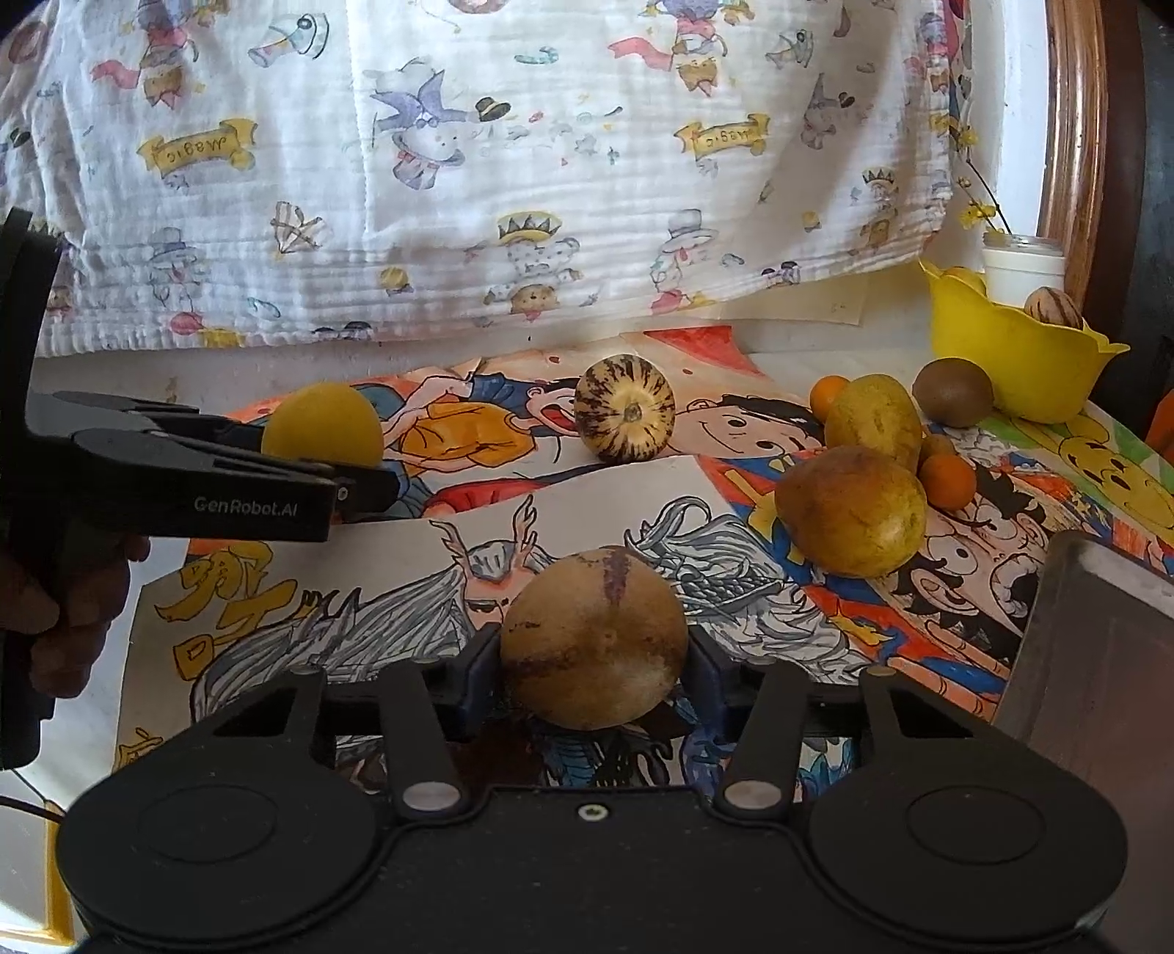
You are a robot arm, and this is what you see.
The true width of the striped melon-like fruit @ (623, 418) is 4.8 cm.
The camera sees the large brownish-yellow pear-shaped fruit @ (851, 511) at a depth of 18.3 cm.
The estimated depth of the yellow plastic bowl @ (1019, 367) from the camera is 32.6 cm.
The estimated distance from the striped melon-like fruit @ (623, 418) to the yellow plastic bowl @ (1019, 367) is 33.9 cm.
